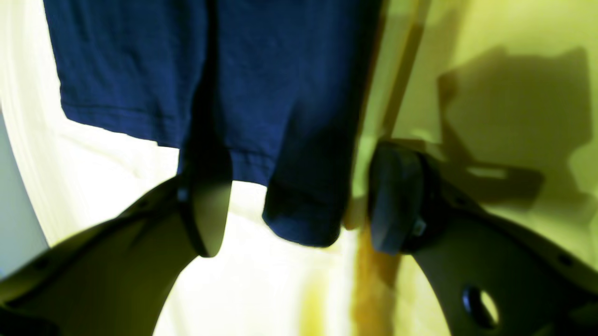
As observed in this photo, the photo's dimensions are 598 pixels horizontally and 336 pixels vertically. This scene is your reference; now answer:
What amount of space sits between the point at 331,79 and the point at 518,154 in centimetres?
7.4

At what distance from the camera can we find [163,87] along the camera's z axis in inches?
6.50

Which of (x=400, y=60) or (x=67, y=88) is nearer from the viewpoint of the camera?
(x=400, y=60)

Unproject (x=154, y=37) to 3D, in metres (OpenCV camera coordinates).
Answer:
(-0.090, -0.081, 0.153)

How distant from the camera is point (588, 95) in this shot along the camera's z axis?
0.253 feet

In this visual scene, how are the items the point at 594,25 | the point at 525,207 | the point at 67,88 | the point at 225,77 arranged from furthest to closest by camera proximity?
the point at 67,88
the point at 225,77
the point at 525,207
the point at 594,25

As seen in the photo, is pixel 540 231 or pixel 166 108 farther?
pixel 166 108

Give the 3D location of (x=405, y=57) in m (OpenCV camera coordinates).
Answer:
(0.040, -0.044, 0.099)

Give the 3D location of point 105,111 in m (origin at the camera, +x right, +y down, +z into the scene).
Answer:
(-0.162, -0.048, 0.205)

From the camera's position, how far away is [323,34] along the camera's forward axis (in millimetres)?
103

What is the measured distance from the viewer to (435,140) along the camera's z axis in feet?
0.34

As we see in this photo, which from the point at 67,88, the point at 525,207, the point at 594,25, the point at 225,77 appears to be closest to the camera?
the point at 594,25

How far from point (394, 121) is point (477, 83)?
0.104ft

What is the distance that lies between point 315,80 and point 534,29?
0.235ft

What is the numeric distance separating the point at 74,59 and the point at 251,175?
7.06 inches

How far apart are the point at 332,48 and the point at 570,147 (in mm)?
89

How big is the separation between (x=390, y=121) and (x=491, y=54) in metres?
0.04

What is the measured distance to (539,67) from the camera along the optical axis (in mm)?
80

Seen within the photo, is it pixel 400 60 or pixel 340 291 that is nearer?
pixel 400 60

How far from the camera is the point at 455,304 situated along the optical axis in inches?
2.87

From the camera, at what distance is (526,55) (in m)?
0.08

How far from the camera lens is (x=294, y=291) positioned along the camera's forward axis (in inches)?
7.85

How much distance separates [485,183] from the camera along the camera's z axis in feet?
0.33
